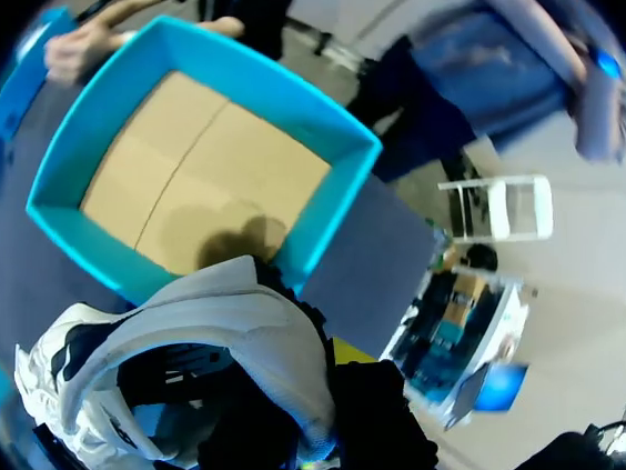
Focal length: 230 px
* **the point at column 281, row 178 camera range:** 14.3 inches.
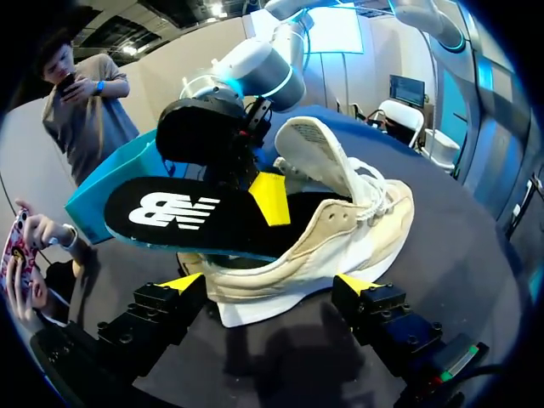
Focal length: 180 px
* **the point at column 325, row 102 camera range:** 73.3 inches.
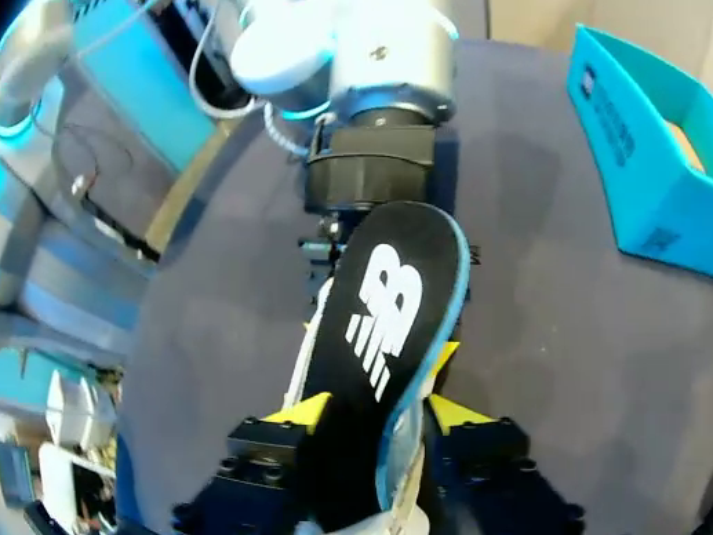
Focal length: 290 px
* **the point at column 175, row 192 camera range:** 78.1 inches.
